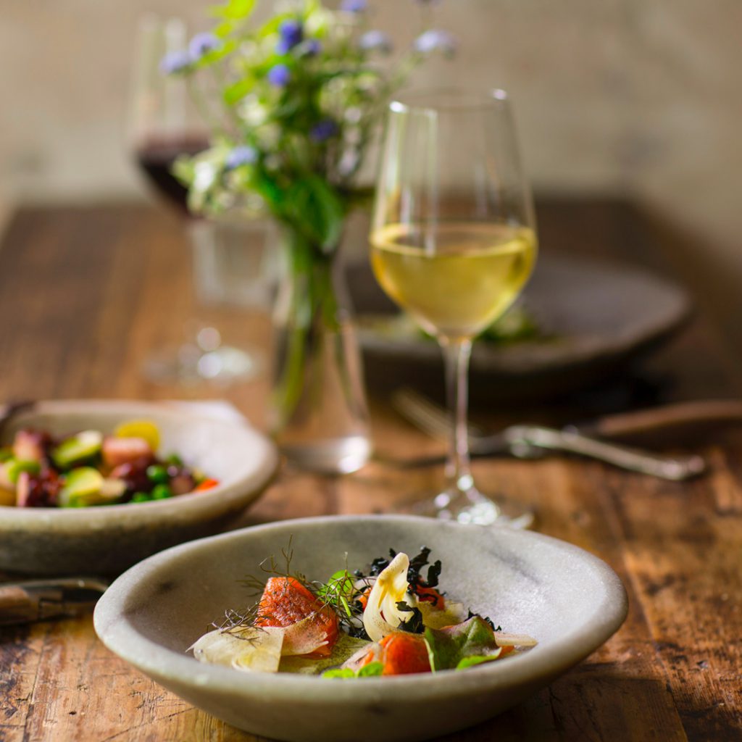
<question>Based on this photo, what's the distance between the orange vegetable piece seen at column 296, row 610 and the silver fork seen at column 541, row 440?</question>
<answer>30.5cm.</answer>
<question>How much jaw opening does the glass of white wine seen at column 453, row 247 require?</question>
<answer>8.1cm.</answer>
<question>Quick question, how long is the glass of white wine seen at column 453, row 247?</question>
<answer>21.6cm.</answer>
